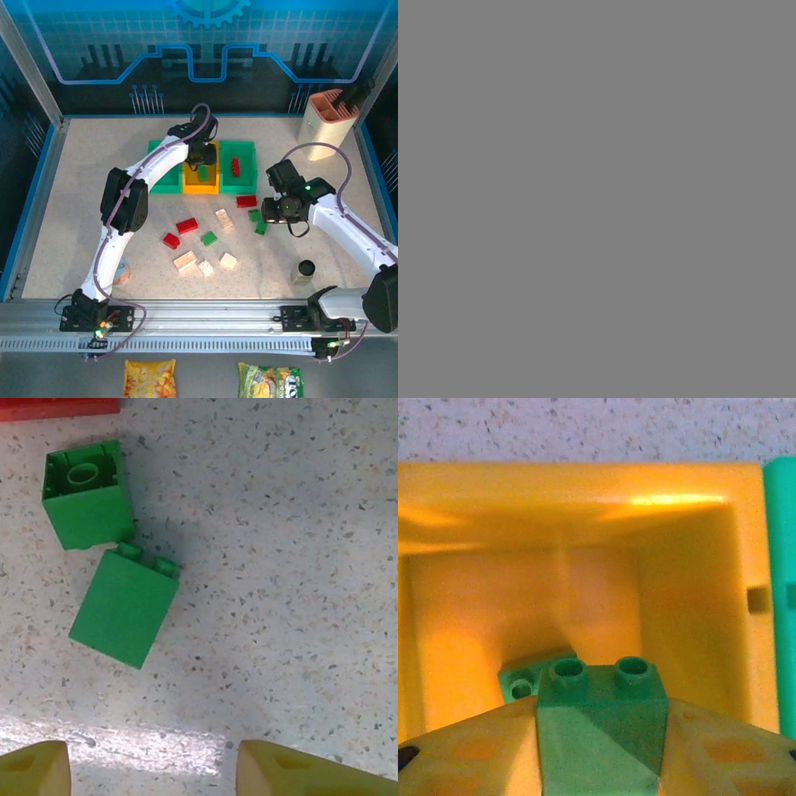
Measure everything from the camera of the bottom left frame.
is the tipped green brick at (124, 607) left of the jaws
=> yes
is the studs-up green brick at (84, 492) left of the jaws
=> yes
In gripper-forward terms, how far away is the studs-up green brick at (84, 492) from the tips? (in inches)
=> Looks like 4.2 inches.
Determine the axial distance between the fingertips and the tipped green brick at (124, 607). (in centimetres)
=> Around 9.1 centimetres to go.
